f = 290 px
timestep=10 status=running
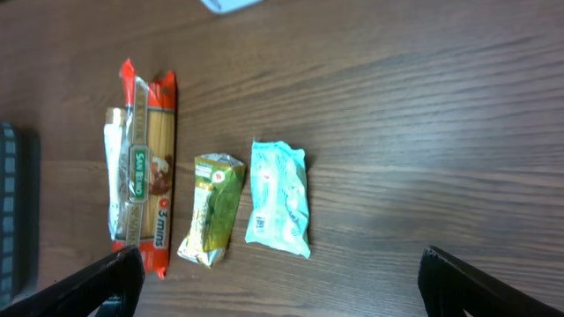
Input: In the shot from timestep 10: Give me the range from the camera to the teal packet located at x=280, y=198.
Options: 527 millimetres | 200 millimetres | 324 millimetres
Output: 324 millimetres
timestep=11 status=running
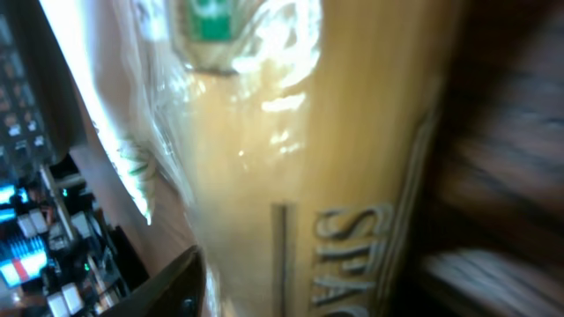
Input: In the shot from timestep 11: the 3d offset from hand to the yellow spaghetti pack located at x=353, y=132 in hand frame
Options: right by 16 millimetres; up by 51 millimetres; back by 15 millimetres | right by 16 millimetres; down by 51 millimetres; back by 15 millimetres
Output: right by 16 millimetres; up by 51 millimetres; back by 15 millimetres
